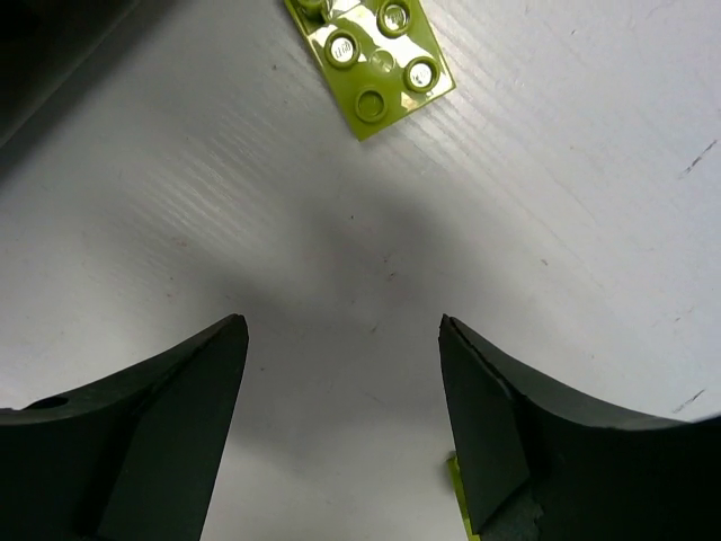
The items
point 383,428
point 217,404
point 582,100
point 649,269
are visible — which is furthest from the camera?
point 383,428

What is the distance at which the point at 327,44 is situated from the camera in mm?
133

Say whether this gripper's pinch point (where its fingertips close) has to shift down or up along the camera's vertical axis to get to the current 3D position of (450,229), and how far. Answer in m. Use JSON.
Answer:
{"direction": "up", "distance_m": 0.034}

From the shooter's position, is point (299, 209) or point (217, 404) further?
point (299, 209)

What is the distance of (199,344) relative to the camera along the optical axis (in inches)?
4.47

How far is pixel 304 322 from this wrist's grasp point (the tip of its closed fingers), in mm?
24

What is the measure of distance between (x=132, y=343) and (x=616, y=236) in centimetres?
18.7

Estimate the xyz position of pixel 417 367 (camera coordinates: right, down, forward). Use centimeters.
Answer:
(2.3, 3.6, 17.7)

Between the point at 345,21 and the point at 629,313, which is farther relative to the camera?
the point at 629,313

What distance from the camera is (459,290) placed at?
0.544 feet

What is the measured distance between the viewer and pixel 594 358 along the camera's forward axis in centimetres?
17.9

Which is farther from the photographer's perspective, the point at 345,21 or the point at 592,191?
the point at 592,191

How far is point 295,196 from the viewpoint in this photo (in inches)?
5.97

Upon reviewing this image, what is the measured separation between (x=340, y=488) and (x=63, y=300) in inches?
5.44

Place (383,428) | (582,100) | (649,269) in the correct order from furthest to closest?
(383,428) > (649,269) > (582,100)

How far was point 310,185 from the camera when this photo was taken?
15.0 centimetres

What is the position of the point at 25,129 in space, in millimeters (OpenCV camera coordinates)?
(-108, -48, 141)

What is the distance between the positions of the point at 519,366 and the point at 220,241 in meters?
0.11

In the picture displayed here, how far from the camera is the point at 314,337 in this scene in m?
0.17

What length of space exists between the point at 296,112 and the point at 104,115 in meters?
0.06

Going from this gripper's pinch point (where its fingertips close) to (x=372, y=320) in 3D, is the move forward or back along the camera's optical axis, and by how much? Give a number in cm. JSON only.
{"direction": "forward", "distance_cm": 2.0}

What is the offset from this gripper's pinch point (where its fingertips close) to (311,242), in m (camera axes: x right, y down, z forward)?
(-0.011, -0.029, 0.008)

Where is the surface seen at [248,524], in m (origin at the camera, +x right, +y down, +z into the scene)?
(-0.053, 0.116, 0.205)

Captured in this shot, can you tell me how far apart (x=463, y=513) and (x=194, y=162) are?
168 millimetres

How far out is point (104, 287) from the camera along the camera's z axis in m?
0.16

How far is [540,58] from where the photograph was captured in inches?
5.45

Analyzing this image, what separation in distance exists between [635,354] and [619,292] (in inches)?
1.20
